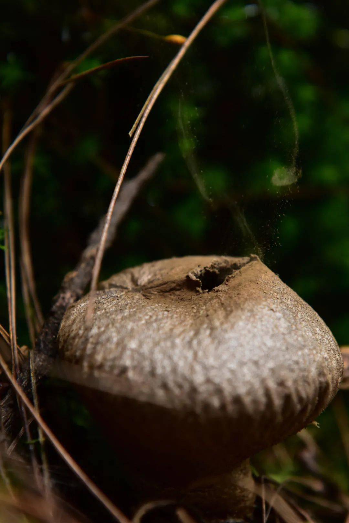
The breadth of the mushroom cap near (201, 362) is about 3.5 cm.
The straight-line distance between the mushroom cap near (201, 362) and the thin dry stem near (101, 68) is 5.0 cm.
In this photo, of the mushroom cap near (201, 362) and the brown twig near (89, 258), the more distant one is the brown twig.
